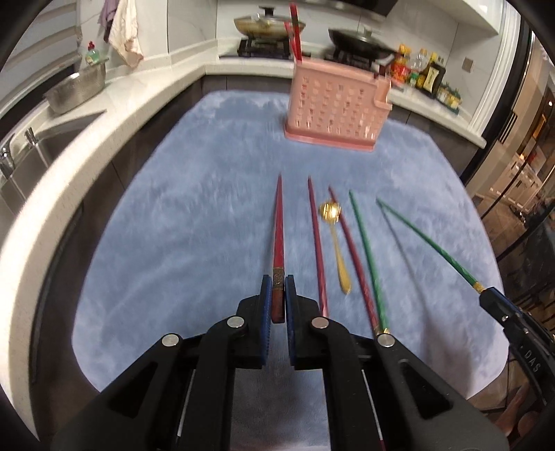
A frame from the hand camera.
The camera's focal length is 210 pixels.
Pixel [408, 85] sits 840 mm from the camera.
The image puts pixel [171, 270] at a depth of 207 mm.
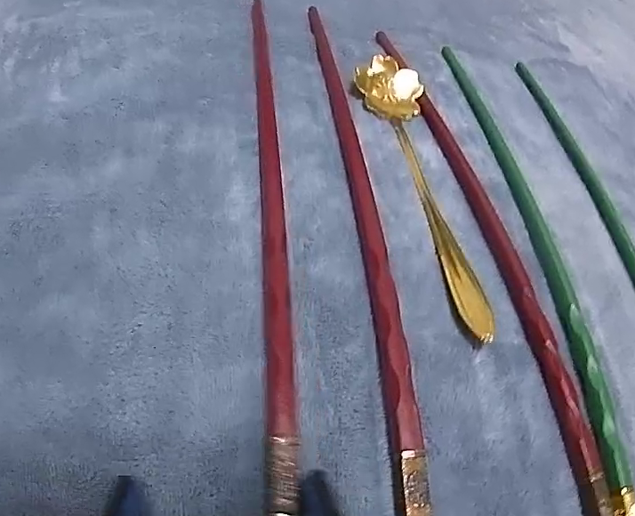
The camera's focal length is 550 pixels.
Pixel [551, 449] sits 138 mm from the camera.
The image puts pixel [71, 465] at a depth of 110 mm.
